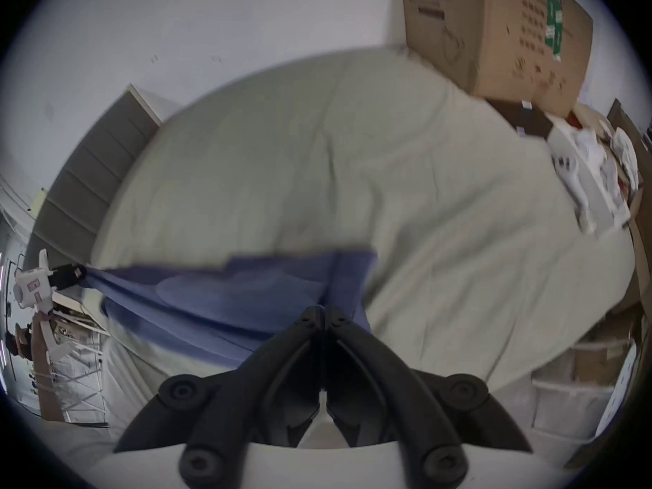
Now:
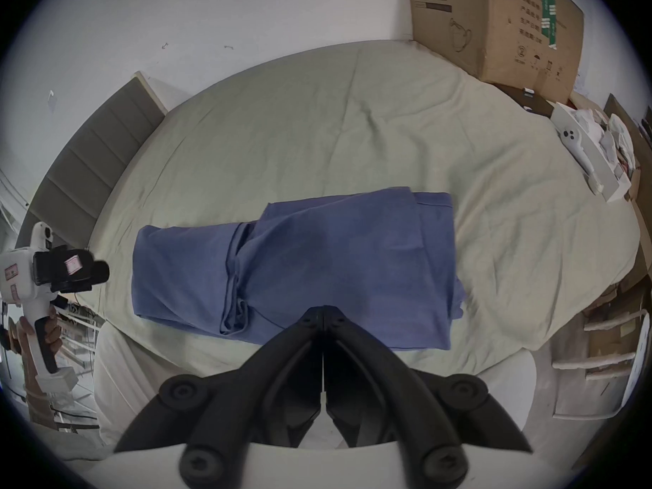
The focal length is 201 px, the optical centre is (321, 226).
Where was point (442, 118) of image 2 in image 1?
[410, 157]
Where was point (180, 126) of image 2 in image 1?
[169, 145]
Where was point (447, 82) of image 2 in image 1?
[429, 105]
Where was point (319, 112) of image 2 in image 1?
[287, 150]
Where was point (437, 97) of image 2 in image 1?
[412, 127]
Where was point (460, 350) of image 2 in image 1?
hidden
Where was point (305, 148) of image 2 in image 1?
[268, 194]
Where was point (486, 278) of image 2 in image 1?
[414, 342]
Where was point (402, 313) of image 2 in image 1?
hidden
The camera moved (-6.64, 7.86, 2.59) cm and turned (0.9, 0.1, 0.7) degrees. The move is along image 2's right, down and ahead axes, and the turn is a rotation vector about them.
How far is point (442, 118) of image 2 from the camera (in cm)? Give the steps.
Match in image 1: (410, 157)
Lens distortion: too large to triangulate
Depth by eye ≈ 28.6 cm
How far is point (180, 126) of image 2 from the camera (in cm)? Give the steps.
Match in image 1: (169, 145)
Lens distortion: too large to triangulate
Depth by eye ≈ 58.8 cm
